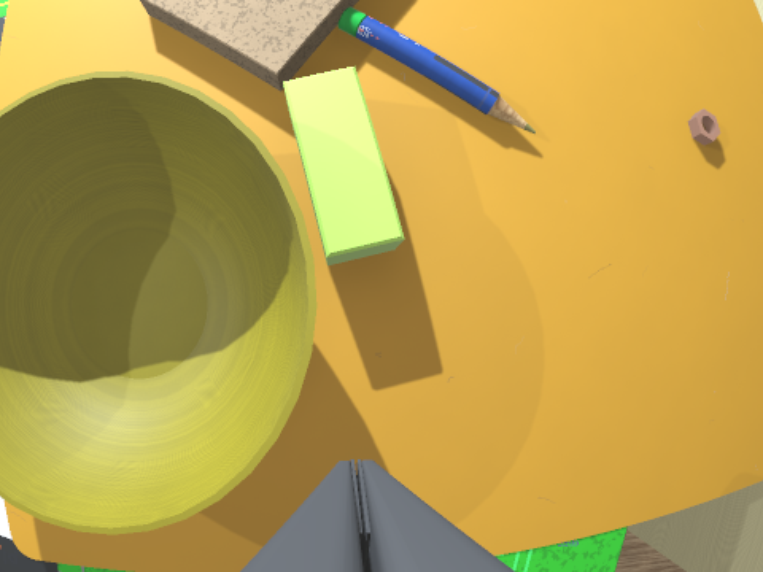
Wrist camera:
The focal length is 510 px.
Input: From the tips of the fingers, how far forward along the approach axis is the marker seen at (429, 65)? Answer in inches. Digits only.
Output: 7.4
Input: Would the hand remain short of the nut seen at (709, 127) following a 4 inches forward move along its axis?
Output: Yes
Input: How far forward along the gripper's axis does the spot at pixel (426, 53) sit relative to the gripper's fingertips? Answer in inches. Digits only.
Output: 7.5
Input: How far would the fingers have to move in a straight line to touch the bowl seen at (112, 302)? Answer in inches. Digits only.
Output: 7.5
Input: which closer to fingertip, the spot at pixel (50, 366) or the spot at pixel (410, 391)
Output: spot at pixel (410, 391)
Input: What's the approach distance from the fingertips to the block seen at (342, 166)? Answer in inches. Digits only.
Output: 5.5
Input: How far is the marker seen at (429, 65) displaced vertically from the end effector's aim, in the end effector frame? Answer in inches. Digits only. Count up as positive.
Output: +4.0
Input: Does the marker seen at (429, 65) appear on the left or right relative to the tool tip?
Output: right
